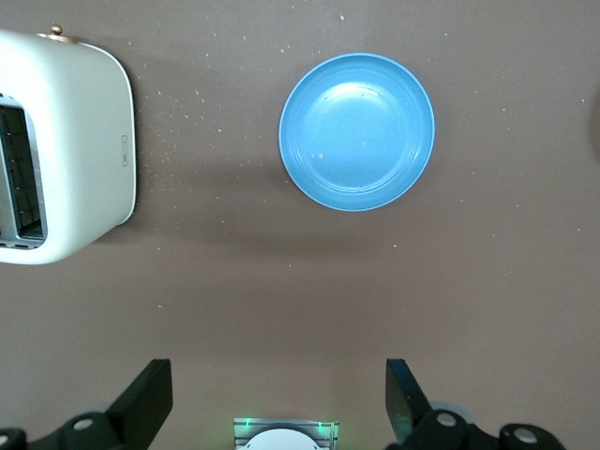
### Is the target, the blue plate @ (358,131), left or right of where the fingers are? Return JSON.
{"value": "right"}

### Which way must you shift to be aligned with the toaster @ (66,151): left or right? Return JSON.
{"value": "left"}

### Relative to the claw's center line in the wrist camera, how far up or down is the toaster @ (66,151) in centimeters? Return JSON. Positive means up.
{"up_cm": 12.0}

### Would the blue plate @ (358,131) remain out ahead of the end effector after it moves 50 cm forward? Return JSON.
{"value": false}

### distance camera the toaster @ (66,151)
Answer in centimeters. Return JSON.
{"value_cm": 34.1}

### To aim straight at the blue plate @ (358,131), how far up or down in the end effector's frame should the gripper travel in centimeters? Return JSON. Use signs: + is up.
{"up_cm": 16.2}

